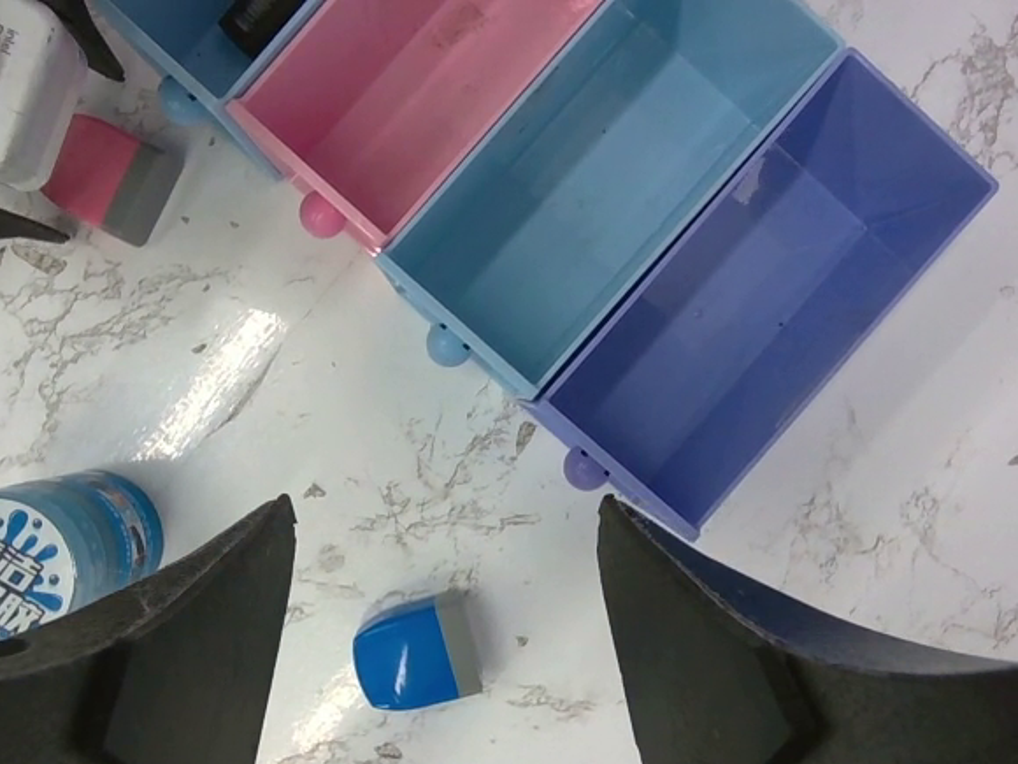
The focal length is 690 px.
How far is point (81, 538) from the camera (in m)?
0.26
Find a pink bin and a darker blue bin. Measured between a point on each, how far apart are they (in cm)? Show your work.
Pink bin: at (388, 88), depth ≈ 30.8 cm
Darker blue bin: at (727, 338), depth ≈ 31.1 cm
Difference in the image plane ≈ 19.0 cm
Depth difference = 31.1 - 30.8 = 0.3 cm
Distance = sqrt(difference in the image plane^2 + depth difference^2) = sqrt(19.0^2 + 0.3^2) = 19.0 cm
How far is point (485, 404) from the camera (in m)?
0.32
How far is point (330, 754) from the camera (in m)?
0.32
